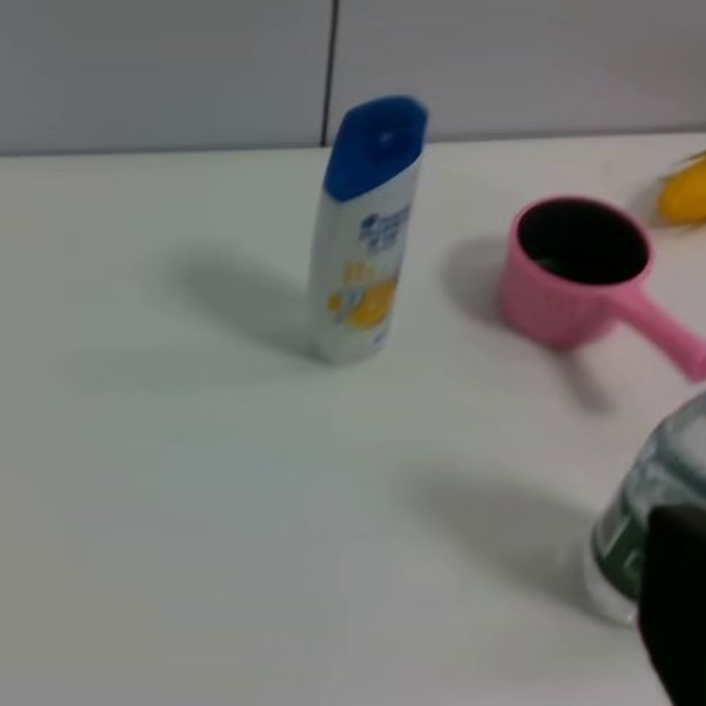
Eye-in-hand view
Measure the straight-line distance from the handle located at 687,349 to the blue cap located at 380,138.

about 21.6cm

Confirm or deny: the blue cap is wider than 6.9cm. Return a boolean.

false

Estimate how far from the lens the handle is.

about 50.0cm

